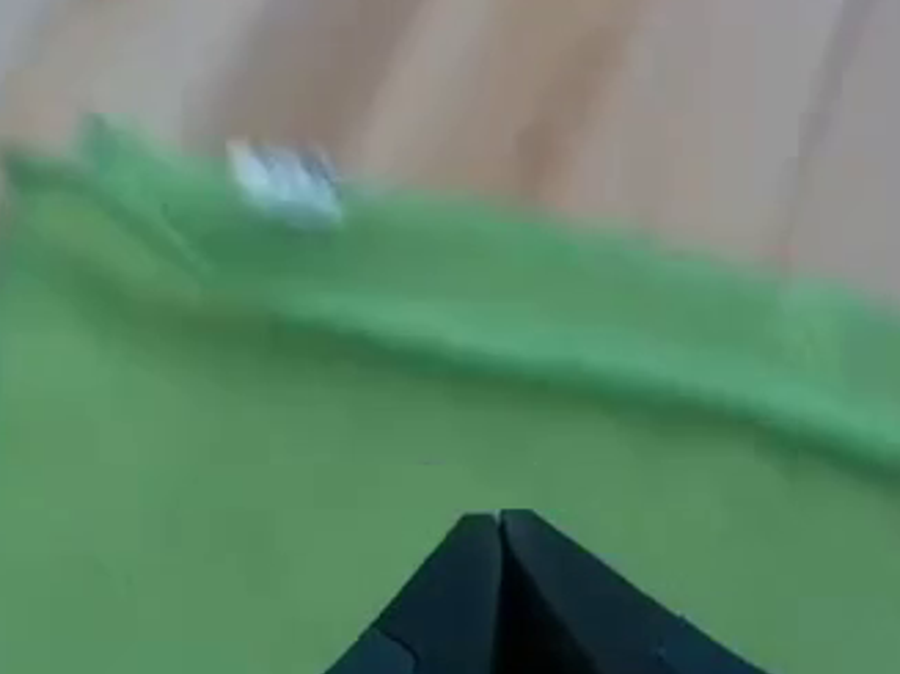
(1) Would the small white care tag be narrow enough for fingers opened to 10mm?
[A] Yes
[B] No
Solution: B
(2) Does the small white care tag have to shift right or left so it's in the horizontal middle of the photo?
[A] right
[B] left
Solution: A
